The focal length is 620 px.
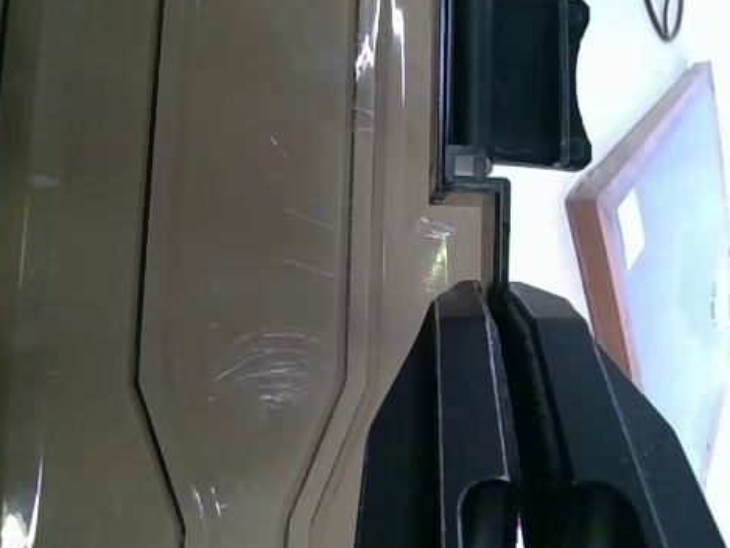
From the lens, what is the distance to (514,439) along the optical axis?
2.48 inches

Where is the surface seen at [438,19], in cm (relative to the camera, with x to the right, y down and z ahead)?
(1.2, -4.3, 10.2)

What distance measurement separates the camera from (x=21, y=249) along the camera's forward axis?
4.22 inches

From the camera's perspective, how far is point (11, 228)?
10.7 cm

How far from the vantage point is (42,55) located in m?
0.110

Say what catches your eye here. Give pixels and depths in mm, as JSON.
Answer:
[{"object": "latch", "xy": [515, 75], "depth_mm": 100}]

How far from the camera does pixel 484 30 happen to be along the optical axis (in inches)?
3.90

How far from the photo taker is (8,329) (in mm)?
106

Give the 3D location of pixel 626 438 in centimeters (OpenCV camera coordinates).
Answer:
(2.7, 1.7, 6.1)

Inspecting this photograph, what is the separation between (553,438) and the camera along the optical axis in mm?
61

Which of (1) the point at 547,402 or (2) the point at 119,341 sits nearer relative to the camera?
(1) the point at 547,402

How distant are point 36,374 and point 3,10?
62mm

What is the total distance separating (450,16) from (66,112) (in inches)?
2.71

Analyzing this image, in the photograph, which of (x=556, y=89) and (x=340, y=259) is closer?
(x=556, y=89)

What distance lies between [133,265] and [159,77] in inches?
1.43

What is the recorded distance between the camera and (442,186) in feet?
0.323

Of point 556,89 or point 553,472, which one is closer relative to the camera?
point 553,472
